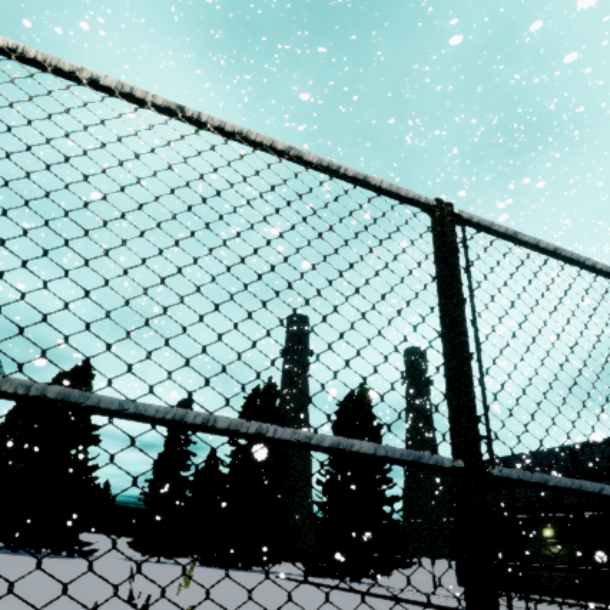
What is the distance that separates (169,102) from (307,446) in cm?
185

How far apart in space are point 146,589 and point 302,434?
474 inches

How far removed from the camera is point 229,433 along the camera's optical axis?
1768 mm

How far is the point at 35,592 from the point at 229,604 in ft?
13.2

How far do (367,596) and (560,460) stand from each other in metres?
60.4

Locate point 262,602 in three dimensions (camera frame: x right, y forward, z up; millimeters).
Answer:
(-1076, 10676, -7416)

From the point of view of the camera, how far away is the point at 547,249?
3.34 m

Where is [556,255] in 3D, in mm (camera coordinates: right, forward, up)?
(1681, 3368, 307)

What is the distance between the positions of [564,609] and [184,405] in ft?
83.3

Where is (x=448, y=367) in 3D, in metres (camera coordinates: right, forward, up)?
(0.74, 2.50, -0.35)

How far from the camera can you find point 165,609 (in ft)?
25.3

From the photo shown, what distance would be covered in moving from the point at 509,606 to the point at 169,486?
102 ft

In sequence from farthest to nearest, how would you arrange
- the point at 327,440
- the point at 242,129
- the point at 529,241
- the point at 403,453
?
the point at 529,241, the point at 242,129, the point at 403,453, the point at 327,440

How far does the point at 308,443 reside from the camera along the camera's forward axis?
191 centimetres

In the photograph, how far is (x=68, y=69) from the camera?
2221 mm

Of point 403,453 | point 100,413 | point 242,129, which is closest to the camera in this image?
point 100,413

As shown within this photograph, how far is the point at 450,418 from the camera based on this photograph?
230 cm

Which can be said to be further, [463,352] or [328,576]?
[328,576]

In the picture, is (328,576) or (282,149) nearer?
(282,149)

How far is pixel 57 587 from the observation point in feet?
30.3

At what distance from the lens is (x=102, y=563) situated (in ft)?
68.5

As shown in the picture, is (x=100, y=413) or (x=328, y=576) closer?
(x=100, y=413)

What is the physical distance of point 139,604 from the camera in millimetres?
7906
